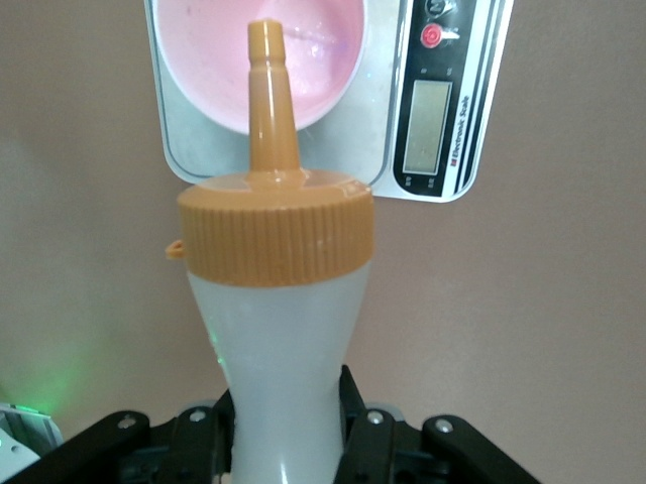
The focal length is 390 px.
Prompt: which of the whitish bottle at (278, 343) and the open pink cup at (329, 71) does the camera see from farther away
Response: The open pink cup is the farther one.

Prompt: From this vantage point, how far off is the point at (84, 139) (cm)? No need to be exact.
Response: It's 30 cm away.

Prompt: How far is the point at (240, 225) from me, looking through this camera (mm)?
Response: 82 mm from the camera.

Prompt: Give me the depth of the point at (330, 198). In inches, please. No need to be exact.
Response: Somewhere near 3 in.

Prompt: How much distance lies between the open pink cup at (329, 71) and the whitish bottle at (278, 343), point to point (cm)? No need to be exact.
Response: 16 cm

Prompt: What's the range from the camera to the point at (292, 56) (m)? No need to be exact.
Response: Looks like 0.21 m.

